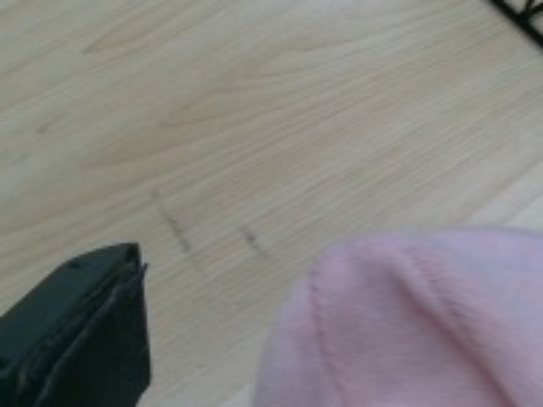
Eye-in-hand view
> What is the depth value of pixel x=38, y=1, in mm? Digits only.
289
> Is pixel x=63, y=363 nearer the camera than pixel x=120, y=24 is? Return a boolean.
True
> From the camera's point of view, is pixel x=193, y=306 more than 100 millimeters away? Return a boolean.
True
